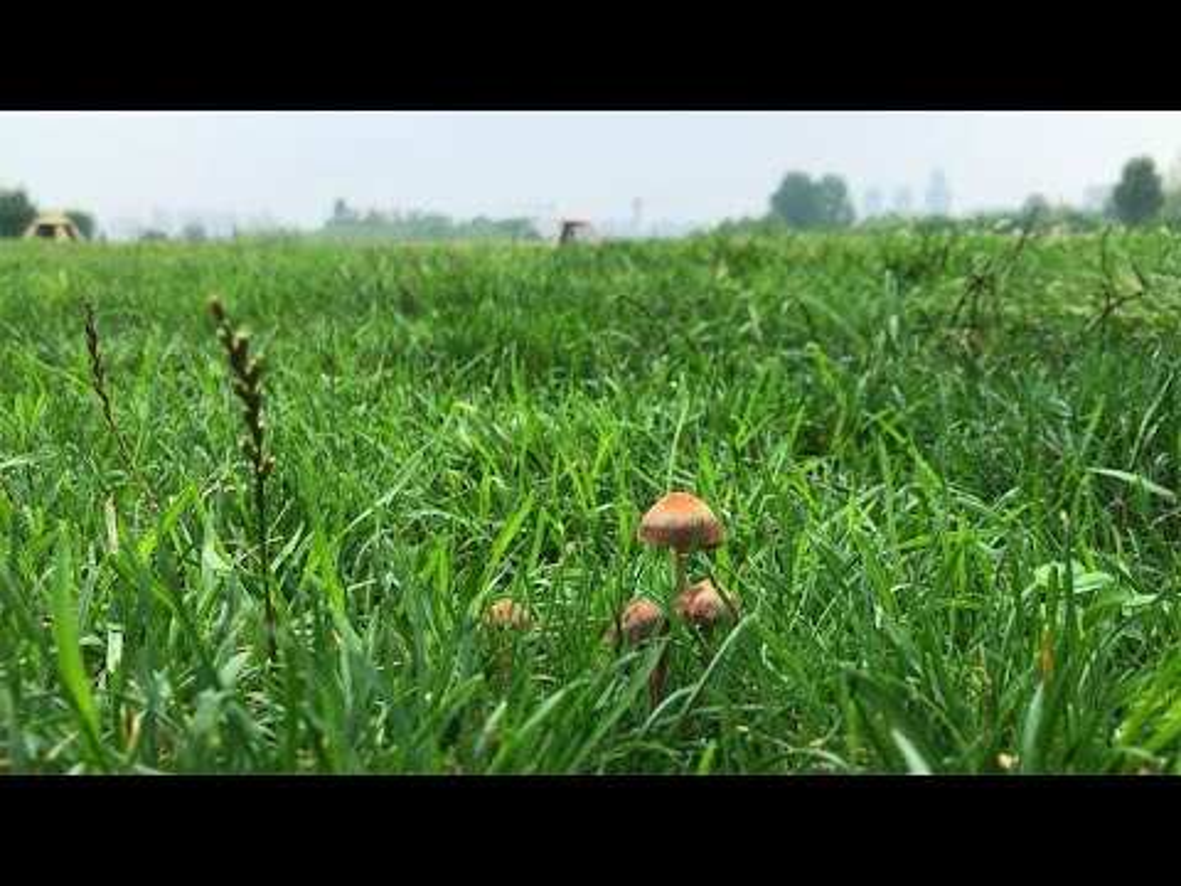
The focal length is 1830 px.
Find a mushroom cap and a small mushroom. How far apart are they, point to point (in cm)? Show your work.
Mushroom cap: pixel (682, 522), depth ≈ 50.5 cm
Small mushroom: pixel (640, 633), depth ≈ 48.2 cm
Offset in the image plane ≈ 3.1 cm
Depth offset = 50.5 − 48.2 = 2.3 cm
Distance = √(offset in the image plane² + depth offset²) = √(3.1² + 2.3²) = 3.9 cm
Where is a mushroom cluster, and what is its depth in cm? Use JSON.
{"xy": [687, 601], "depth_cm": 49.1}
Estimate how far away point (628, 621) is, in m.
0.484
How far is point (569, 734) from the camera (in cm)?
42.7
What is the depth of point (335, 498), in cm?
60.3
